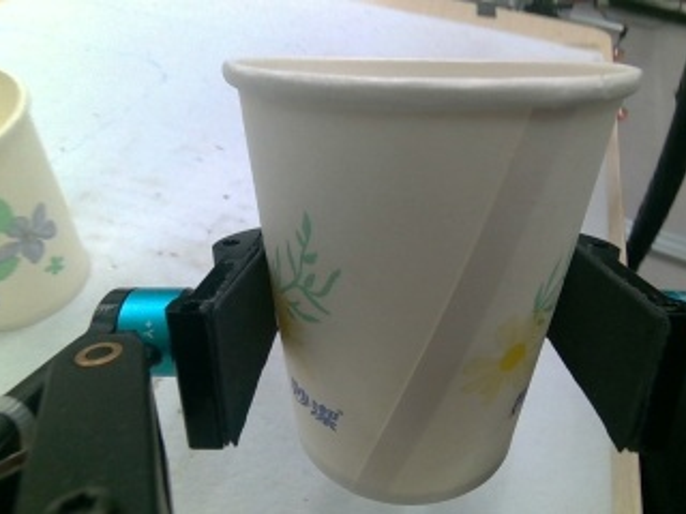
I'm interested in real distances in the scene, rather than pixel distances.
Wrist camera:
Between the spot at (273, 131) and the spot at (369, 283), the distance is 26 mm.
Taking depth into account, the spot at (266, 322) and the spot at (84, 305) are 148 mm apart.
The depth at the spot at (273, 131) is 65 mm.
The distance between the lens and the spot at (369, 283) is 69 mm.
The depth at the spot at (11, 223) is 164 mm.
Measured from the camera, the farther of the spot at (464, 140) and the spot at (168, 335) is the spot at (168, 335).
